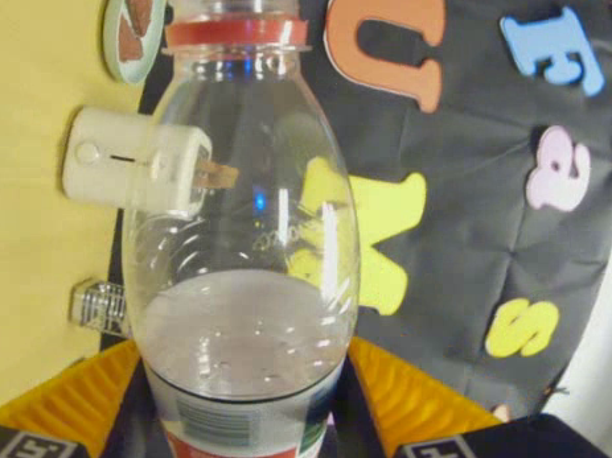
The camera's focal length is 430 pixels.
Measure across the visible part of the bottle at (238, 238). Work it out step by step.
Actual span ≈ 5.5 cm
Opposite edges: (123, 238), (356, 238)
Apparent span = 356 - 123 = 233 px
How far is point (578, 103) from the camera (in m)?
1.00
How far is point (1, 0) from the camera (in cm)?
32.3
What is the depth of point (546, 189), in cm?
97.6
